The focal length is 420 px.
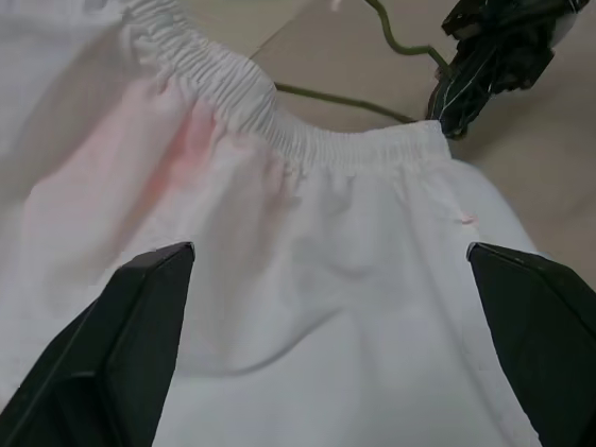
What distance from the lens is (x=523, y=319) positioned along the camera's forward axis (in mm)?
81

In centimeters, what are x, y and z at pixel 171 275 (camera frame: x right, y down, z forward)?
(-2.6, 1.1, 8.5)

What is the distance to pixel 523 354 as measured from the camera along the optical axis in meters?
0.081

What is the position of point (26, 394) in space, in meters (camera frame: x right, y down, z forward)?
(-0.038, 0.024, 0.056)

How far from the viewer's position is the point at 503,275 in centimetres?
8.9

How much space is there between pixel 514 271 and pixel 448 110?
210 millimetres

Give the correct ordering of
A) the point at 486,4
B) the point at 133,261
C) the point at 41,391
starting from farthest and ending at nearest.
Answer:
the point at 486,4 → the point at 133,261 → the point at 41,391

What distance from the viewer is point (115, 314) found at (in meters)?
0.066

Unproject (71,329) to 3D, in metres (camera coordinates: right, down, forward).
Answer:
(-0.036, 0.017, 0.065)

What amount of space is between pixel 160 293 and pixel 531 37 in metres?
0.287

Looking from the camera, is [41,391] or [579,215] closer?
[41,391]

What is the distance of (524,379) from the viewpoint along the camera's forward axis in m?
0.080

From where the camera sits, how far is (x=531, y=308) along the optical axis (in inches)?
3.11

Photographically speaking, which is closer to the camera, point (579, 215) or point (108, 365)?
point (108, 365)

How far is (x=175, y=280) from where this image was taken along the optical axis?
8.8cm

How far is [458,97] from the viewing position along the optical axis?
0.887ft

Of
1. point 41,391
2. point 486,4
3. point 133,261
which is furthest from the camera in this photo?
point 486,4

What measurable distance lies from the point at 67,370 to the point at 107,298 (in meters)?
0.015

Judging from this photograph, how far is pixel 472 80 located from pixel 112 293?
265mm

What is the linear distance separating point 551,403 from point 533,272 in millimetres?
24

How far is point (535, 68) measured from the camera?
278 mm

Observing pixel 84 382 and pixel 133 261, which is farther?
pixel 133 261
